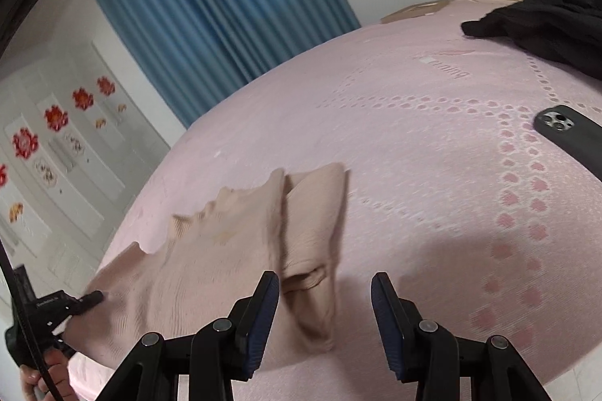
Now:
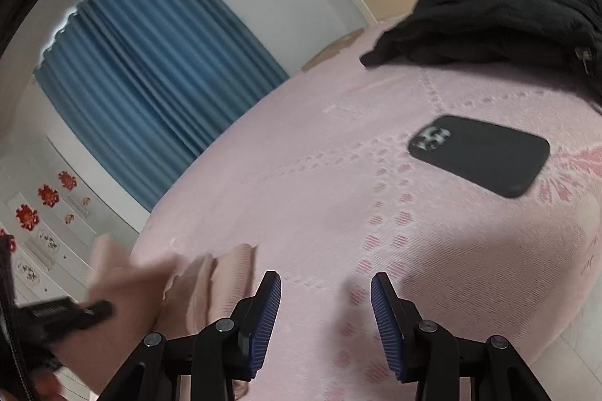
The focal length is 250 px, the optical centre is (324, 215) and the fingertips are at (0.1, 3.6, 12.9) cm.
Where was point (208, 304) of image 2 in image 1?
[284, 225]
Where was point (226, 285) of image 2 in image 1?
[315, 205]
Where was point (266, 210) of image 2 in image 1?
[360, 136]
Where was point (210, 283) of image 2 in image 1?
[284, 201]
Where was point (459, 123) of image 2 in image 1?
[580, 118]
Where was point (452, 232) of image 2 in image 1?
[584, 213]
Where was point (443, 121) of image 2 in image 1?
[564, 110]
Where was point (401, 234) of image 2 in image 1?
[539, 199]
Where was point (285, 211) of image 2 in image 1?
[389, 141]
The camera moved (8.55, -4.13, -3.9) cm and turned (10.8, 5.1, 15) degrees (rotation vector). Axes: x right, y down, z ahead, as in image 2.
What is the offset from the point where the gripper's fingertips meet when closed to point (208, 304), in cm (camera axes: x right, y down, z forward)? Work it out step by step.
Same point in image 1: (284, 225)
Lens distortion: too large to triangulate
Depth ≈ 25.3 cm
Right of the camera ≈ -13.3 cm
Down from the camera ≈ 10.3 cm
From the fingertips = (right, down, depth) − fingertips = (-13.3, 10.3, 25.3) − (0.1, 3.6, 12.9) = (-13.4, 6.7, 12.4) cm
Between the fingers? no
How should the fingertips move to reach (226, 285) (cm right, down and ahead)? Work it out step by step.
Same point in image 1: (315, 205)
Lens distortion: too large to triangulate
Depth ≈ 25.7 cm
Right of the camera ≈ -11.0 cm
Down from the camera ≈ 7.9 cm
From the fingertips = (right, down, depth) − fingertips = (-11.0, 7.9, 25.7) − (0.1, 3.6, 12.9) = (-11.1, 4.3, 12.8) cm
Between the fingers? no
